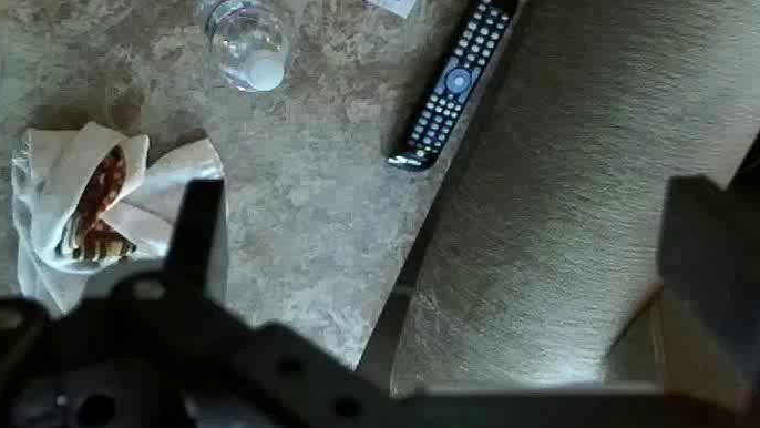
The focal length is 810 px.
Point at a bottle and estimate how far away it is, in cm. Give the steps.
Pixel: (239, 11)
Edge pixels: (210, 43), (285, 18)
Size in the image = sqrt((285 - 210)^2 + (43 - 18)^2) = 79 px
Real size: about 6.9 cm
Depth = focal length * real size / size in the image = 810 * 6.9 / 79 = 70.7 cm
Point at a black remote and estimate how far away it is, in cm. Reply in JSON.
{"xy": [491, 9], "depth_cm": 81.3}
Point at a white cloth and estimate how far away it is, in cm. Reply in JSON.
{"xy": [57, 159], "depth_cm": 74.6}
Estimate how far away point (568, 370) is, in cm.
83.6
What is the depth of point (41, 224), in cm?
74.2
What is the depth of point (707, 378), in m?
0.733
